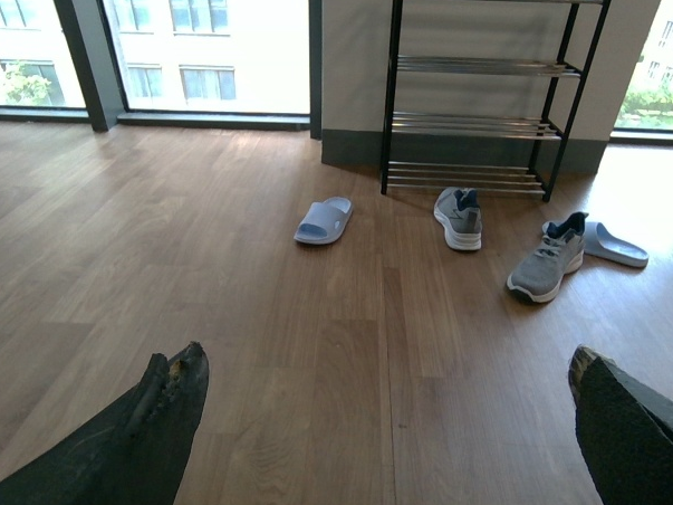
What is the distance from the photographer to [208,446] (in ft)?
2.08

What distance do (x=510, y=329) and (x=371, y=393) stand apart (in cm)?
30.2

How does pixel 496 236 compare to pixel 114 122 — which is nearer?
pixel 496 236

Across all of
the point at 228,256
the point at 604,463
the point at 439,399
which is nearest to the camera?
the point at 604,463

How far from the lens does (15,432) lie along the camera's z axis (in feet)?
2.14

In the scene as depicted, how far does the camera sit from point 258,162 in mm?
1519

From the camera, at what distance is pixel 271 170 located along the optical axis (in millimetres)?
1452

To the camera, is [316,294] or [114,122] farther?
[114,122]

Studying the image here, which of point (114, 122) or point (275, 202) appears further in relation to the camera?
point (114, 122)

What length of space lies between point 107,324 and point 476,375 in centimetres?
68.3

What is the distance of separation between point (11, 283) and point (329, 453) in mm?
815

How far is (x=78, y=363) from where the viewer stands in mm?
765

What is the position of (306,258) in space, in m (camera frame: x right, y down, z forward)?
(-0.069, 0.015, 1.024)

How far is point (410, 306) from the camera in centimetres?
87.5

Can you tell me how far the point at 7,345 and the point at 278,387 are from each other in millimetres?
520

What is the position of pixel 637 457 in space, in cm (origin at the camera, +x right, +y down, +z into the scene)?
(5.3, 3.6, 7.6)

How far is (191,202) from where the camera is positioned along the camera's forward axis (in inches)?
50.17

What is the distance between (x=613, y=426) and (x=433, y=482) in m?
0.58

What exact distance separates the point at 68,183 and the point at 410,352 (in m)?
1.23

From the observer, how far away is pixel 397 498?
0.57 m

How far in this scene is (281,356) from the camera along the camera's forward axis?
2.527ft

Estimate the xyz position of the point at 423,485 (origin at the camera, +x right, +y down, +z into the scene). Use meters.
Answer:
(0.116, 0.311, 0.582)

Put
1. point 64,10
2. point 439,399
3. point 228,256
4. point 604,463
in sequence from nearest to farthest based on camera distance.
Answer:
1. point 604,463
2. point 439,399
3. point 228,256
4. point 64,10
